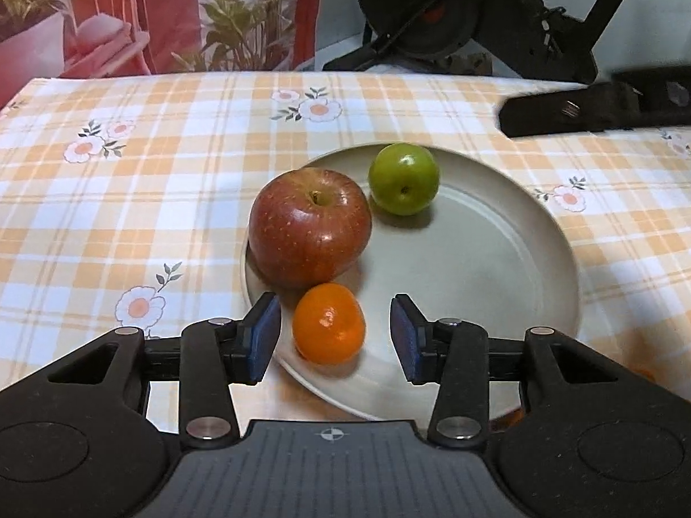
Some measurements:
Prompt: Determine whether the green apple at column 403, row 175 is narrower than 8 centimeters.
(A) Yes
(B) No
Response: A

